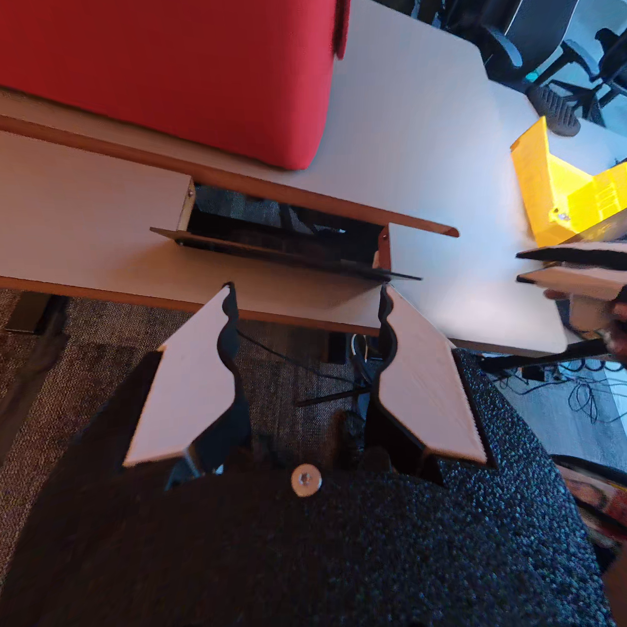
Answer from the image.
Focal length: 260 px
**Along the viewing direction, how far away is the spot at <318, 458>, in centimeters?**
93.6

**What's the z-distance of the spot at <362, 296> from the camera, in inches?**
12.3

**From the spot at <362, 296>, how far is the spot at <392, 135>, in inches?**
12.0

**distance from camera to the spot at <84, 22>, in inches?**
8.5

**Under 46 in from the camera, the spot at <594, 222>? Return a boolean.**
true

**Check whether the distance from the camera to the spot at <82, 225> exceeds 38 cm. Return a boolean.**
false

